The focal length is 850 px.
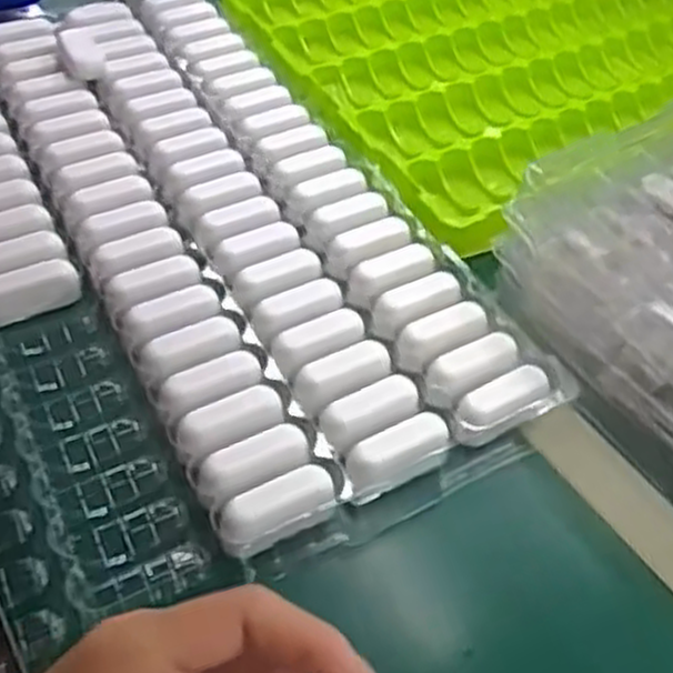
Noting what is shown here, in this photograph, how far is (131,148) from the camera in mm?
655

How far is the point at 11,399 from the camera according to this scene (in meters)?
0.510

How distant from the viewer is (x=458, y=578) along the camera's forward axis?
49.4cm

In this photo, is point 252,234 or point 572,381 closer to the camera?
point 572,381

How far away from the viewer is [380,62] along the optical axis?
771mm

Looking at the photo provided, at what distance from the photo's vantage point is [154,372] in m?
0.518

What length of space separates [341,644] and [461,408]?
0.256 metres

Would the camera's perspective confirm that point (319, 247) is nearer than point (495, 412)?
No

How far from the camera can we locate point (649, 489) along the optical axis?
1.670 feet

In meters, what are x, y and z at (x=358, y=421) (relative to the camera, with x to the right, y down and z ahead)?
(0.012, 0.048, 0.497)

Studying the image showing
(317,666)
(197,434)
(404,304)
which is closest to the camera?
(317,666)

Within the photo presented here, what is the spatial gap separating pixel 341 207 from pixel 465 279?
4.19 inches

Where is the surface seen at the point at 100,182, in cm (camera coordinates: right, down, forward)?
(-17.4, -11.4, 62.0)

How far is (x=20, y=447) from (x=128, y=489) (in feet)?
0.219

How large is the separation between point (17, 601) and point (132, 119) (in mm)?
383

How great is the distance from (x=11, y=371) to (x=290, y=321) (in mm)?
173

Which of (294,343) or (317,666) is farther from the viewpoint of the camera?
(294,343)

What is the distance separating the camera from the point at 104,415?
519 mm

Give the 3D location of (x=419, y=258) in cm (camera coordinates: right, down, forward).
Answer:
(5.7, -5.5, 58.7)

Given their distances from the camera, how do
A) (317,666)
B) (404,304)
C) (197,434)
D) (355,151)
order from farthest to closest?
1. (355,151)
2. (404,304)
3. (197,434)
4. (317,666)

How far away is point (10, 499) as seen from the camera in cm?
47.8

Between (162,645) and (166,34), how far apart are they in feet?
2.053

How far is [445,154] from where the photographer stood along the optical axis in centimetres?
67.2
